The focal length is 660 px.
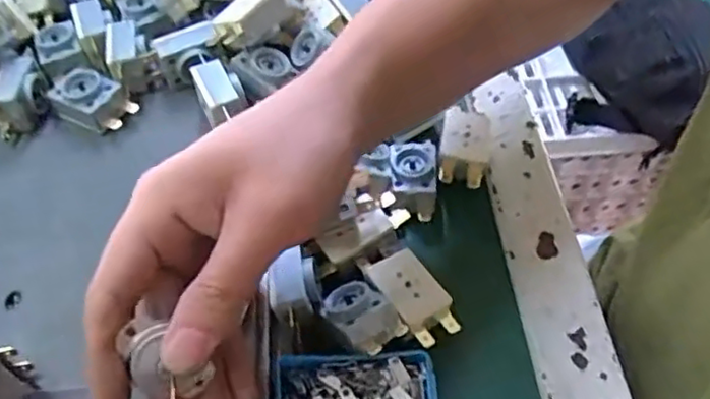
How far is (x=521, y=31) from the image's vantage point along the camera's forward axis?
0.327 meters

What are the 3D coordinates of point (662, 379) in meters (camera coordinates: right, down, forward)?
(0.144, 0.084, 0.315)

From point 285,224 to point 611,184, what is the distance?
596 millimetres

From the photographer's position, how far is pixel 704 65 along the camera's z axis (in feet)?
2.046

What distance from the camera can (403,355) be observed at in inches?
11.67

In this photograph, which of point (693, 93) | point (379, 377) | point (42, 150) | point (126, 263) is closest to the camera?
point (126, 263)

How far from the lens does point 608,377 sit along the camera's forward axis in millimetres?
313

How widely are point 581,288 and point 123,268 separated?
23.0 cm

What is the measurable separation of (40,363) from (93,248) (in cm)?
6.3

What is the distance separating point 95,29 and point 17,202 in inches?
4.58

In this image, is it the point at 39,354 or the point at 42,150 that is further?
the point at 42,150

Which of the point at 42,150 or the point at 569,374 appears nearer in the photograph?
the point at 569,374

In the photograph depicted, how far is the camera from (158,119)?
382 millimetres

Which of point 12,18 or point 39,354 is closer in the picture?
point 39,354

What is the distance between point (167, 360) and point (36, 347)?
0.125 metres

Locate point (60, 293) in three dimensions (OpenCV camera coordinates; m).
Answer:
(-0.145, 0.046, 0.316)

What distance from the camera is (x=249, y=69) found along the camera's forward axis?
376 millimetres

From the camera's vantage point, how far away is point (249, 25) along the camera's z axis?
0.381 metres

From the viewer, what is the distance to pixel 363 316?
302mm

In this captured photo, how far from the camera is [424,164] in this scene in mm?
374

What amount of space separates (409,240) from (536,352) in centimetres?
8.6

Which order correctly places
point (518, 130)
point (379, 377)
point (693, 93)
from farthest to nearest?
point (693, 93) > point (518, 130) > point (379, 377)

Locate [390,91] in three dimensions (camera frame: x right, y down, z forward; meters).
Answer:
(0.014, -0.044, 0.274)
